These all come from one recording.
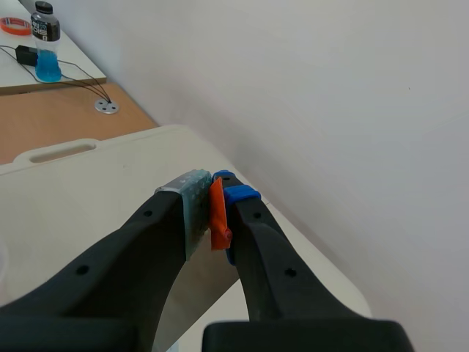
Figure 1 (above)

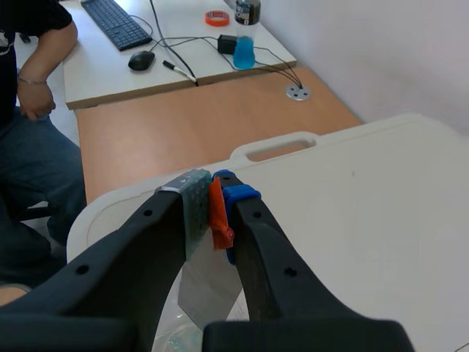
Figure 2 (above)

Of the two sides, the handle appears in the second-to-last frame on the left.
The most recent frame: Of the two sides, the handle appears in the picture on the right.
